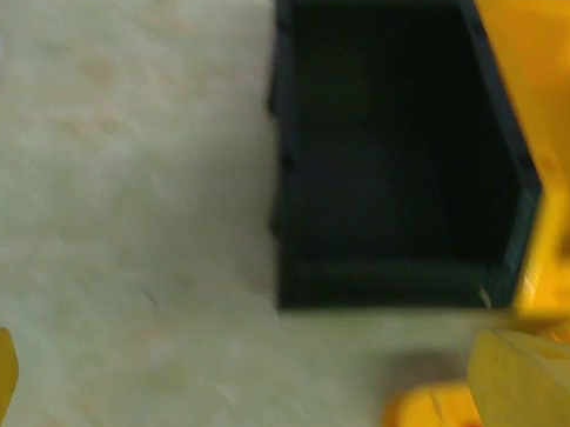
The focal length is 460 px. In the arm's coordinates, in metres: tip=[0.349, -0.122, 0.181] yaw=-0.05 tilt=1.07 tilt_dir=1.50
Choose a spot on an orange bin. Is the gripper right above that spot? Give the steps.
Orange bin: pixel (554, 108)
Spot straight below the gripper: (229, 409)
Error right in the image: about 0.228 m
Error up in the image: about 0.195 m
Image right, in the arm's axes = (cos(yaw), sin(yaw)) = (cos(-0.05), sin(-0.05)) = (0.999, -0.050)
Image up, in the arm's axes = (-sin(yaw), cos(yaw)) = (0.050, 0.999)
Move = error right * image right + error up * image up = 0.228 * (0.999, -0.050) + 0.195 * (0.050, 0.999) = (0.238, 0.183) m
Target = tip + move = (0.349, -0.122) + (0.238, 0.183) = (0.587, 0.061) m
Length of the move = sqrt(0.238^2 + 0.183^2) = 0.300 m
Lined up (within 0.02 m)? 0.300 >= 0.02, so no
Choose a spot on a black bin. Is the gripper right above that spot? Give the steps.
Black bin: pixel (399, 149)
Spot straight below the gripper: (229, 409)
Error right in the image: about 0.110 m
Error up in the image: about 0.158 m
Image right, in the arm's axes = (cos(yaw), sin(yaw)) = (cos(-0.05), sin(-0.05)) = (0.999, -0.050)
Image up, in the arm's axes = (-sin(yaw), cos(yaw)) = (0.050, 0.999)
Move = error right * image right + error up * image up = 0.110 * (0.999, -0.050) + 0.158 * (0.050, 0.999) = (0.118, 0.152) m
Target = tip + move = (0.349, -0.122) + (0.118, 0.152) = (0.467, 0.030) m
Length of the move = sqrt(0.118^2 + 0.152^2) = 0.192 m
Lined up (within 0.02 m)? 0.192 >= 0.02, so no
